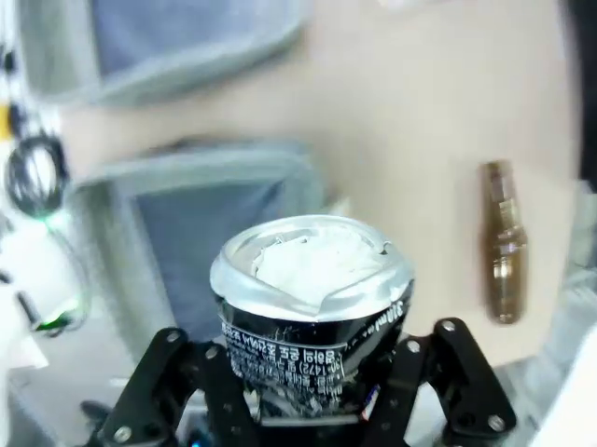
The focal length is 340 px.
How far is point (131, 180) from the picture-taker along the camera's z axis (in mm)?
318

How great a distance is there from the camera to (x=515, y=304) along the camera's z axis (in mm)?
347

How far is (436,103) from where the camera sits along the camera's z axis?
29.6 cm

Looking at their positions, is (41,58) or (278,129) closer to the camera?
(41,58)

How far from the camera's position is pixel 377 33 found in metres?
0.272

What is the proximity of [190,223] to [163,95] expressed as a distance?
13.3 cm

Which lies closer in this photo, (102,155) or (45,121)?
(102,155)

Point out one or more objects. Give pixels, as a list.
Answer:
- black can (312, 298)

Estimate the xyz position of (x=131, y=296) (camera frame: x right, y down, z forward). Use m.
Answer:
(-0.187, 0.074, 0.342)

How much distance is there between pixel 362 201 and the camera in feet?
1.098

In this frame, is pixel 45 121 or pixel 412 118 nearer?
pixel 412 118

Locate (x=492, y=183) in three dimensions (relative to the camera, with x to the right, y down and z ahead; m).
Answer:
(0.193, -0.046, 0.298)

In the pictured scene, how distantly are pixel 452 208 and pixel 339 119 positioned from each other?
0.152 meters

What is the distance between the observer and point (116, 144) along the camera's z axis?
1.025 ft

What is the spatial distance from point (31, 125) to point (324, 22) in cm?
50.3

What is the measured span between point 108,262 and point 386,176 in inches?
11.42

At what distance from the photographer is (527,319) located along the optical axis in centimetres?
39.4

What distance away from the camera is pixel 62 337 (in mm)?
644
